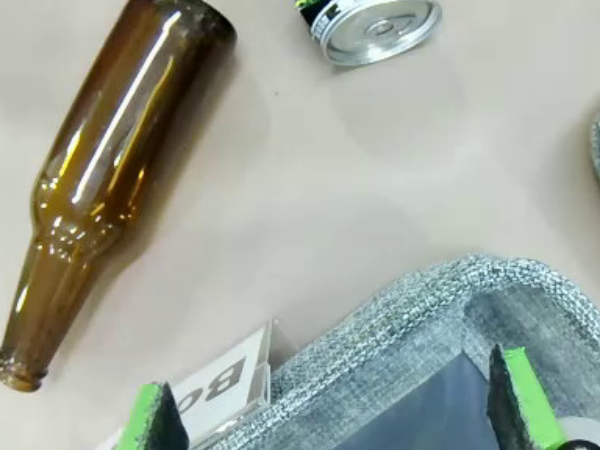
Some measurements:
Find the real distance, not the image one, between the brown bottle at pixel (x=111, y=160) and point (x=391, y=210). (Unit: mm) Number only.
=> 121
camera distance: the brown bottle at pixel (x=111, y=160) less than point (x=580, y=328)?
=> No
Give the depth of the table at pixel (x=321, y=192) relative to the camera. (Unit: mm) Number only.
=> 253
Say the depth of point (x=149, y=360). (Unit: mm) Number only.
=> 258
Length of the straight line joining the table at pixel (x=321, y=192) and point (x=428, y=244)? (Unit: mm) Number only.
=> 53
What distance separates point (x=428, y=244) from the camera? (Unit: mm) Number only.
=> 243
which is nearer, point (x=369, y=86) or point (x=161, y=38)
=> point (x=161, y=38)
